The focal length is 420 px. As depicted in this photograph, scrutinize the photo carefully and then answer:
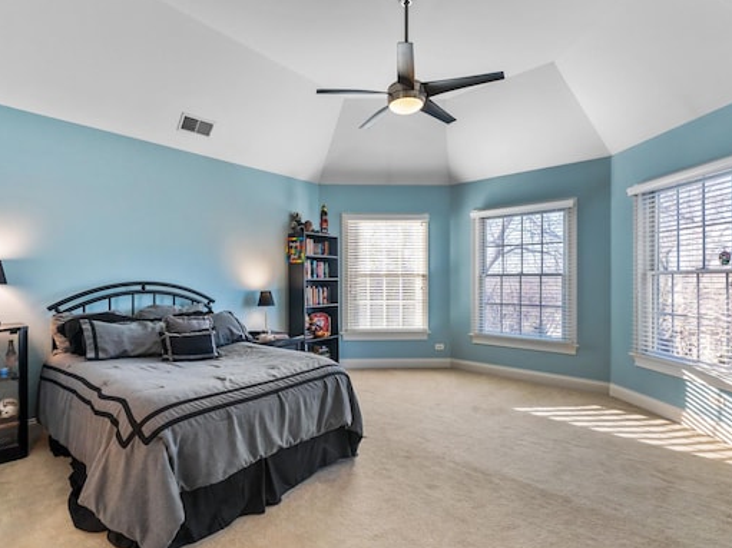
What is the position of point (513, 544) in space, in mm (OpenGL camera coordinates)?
(734, -1361, -2146)

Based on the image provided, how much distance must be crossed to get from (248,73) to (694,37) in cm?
368

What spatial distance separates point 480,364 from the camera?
6.00m

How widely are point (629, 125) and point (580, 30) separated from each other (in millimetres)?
1179

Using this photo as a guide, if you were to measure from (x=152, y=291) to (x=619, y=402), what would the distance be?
198 inches

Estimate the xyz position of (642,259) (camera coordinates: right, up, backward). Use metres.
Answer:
(2.81, 0.14, -4.54)

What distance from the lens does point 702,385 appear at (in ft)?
12.6

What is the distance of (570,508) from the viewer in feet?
8.22

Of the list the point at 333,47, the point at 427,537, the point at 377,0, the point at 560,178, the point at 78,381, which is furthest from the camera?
the point at 560,178

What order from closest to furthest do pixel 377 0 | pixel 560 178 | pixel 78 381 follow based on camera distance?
pixel 78 381 → pixel 377 0 → pixel 560 178

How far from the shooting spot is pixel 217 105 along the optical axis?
14.0 ft

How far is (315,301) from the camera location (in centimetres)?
571

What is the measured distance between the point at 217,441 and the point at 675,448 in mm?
3485

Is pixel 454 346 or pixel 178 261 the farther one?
pixel 454 346

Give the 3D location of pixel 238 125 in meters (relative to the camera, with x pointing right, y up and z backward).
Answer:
(-1.41, 1.62, -4.61)

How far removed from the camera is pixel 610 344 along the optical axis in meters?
5.02

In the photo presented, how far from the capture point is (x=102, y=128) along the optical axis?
3.81 metres

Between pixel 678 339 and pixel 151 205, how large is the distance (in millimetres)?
5269

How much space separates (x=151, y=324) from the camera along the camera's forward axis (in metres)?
3.55

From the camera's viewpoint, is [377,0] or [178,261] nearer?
[377,0]

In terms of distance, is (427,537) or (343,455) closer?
(427,537)

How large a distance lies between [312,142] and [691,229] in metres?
4.10

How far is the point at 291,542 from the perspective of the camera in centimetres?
208
